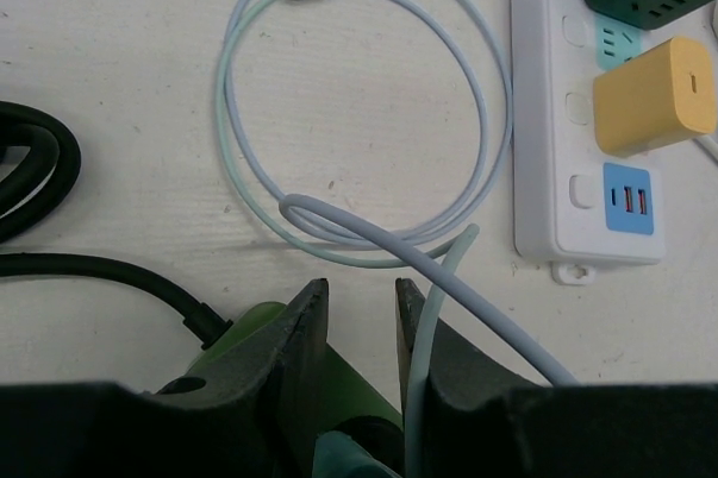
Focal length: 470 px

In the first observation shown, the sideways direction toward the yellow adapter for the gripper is right.
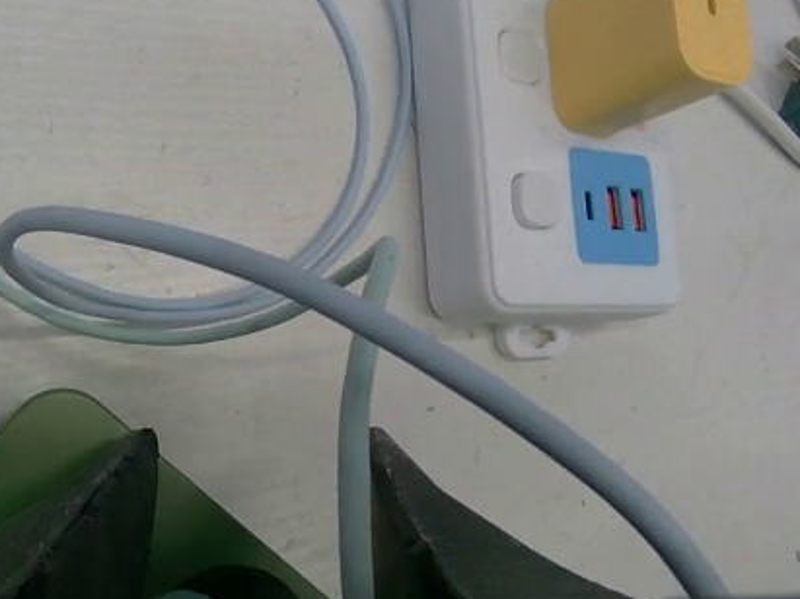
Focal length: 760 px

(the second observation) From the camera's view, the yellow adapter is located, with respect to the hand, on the right.
